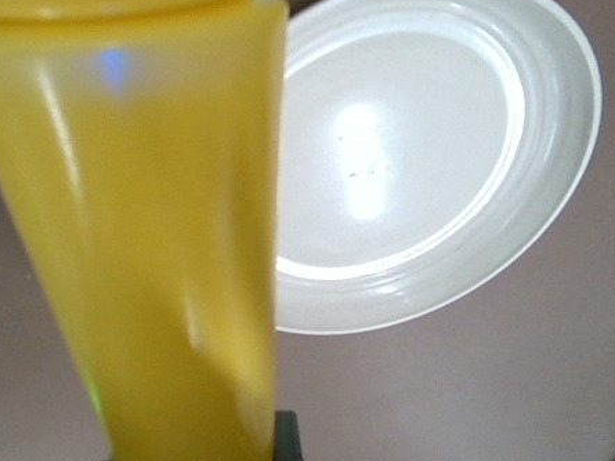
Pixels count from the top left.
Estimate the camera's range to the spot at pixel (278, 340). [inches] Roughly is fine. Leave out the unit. 14
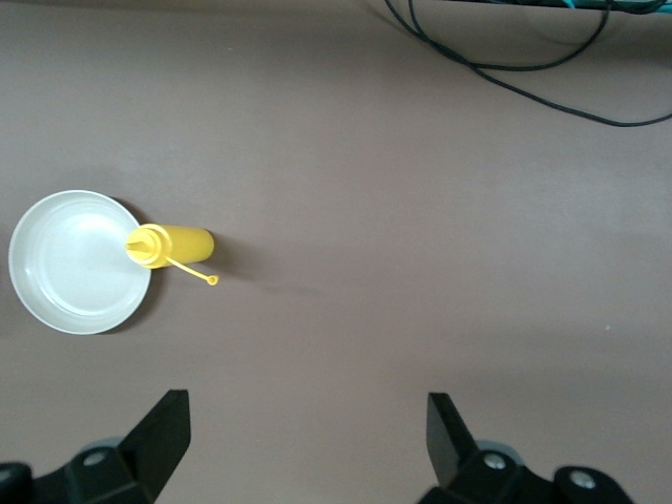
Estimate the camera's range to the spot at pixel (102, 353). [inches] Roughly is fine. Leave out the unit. 23
